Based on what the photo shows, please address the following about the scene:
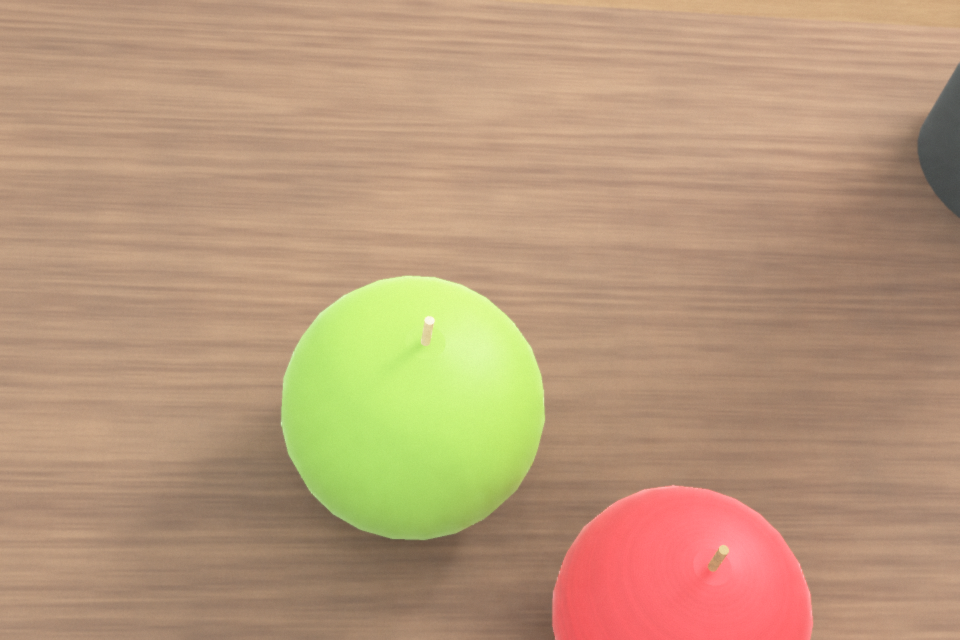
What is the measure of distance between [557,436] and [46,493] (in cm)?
15.2

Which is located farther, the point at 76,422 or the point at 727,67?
the point at 727,67

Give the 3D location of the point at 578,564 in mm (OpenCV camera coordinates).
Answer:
(25, 63, 356)

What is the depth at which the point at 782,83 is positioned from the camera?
52.8 cm

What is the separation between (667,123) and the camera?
20.02 inches

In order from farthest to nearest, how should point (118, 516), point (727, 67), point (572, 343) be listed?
point (727, 67) → point (572, 343) → point (118, 516)

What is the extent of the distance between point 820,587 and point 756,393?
0.220 feet

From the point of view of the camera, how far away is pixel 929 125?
0.510 meters

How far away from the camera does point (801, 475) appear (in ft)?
1.420

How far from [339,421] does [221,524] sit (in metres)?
0.065

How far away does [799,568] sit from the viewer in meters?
0.359

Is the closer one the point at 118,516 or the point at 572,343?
the point at 118,516

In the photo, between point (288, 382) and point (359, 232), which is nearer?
point (288, 382)

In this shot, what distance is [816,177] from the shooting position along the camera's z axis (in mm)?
503

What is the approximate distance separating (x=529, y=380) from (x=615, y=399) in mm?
73

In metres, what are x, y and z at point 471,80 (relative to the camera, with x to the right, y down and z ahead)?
(-0.003, -0.088, 0.507)

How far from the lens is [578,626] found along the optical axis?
1.143 feet

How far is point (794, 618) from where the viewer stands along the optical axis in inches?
13.62

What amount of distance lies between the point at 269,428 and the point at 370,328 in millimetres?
71

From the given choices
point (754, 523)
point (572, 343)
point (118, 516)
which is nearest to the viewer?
point (754, 523)

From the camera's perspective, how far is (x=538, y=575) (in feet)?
1.320

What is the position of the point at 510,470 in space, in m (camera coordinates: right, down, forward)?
(0.008, 0.040, 0.369)

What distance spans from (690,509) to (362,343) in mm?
95
